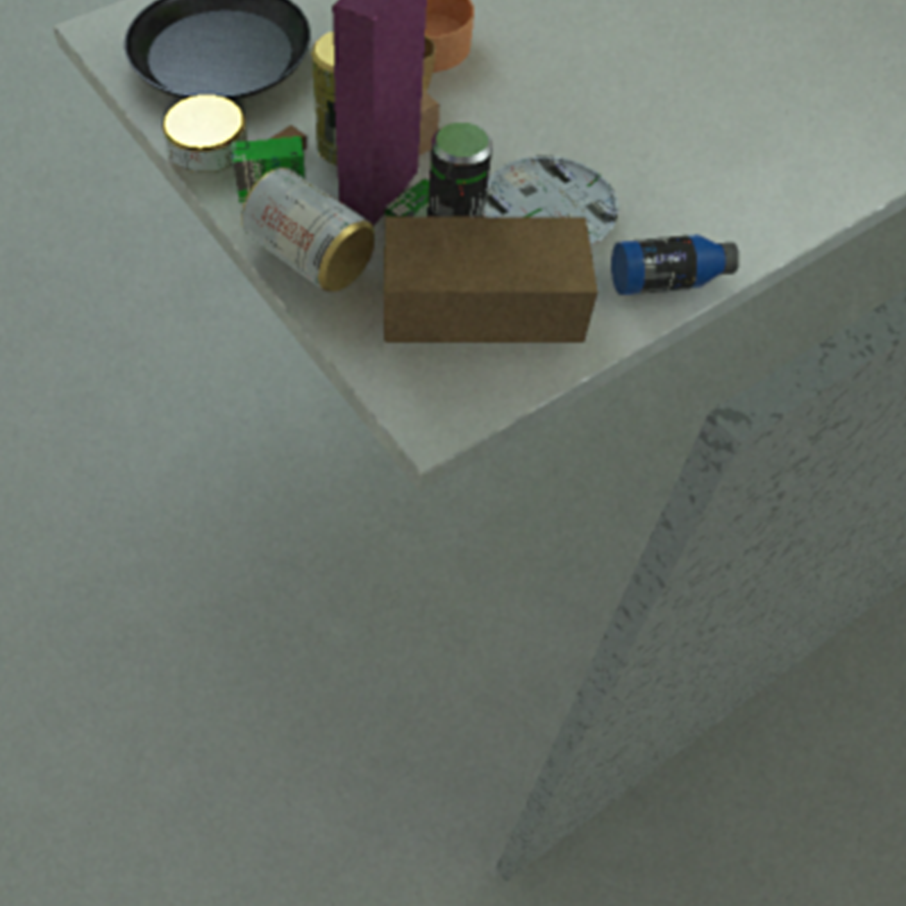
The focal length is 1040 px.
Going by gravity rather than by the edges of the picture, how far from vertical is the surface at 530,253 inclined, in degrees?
~90 degrees
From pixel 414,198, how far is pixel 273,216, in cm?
~15.8 centimeters
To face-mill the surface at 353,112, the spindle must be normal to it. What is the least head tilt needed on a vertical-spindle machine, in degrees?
~90 degrees
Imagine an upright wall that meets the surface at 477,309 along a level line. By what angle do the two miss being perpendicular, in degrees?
~90 degrees
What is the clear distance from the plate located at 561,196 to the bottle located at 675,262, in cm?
~2.8 centimeters
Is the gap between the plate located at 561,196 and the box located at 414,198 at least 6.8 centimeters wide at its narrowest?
no
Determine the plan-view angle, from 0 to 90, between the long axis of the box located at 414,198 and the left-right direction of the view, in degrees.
~49 degrees
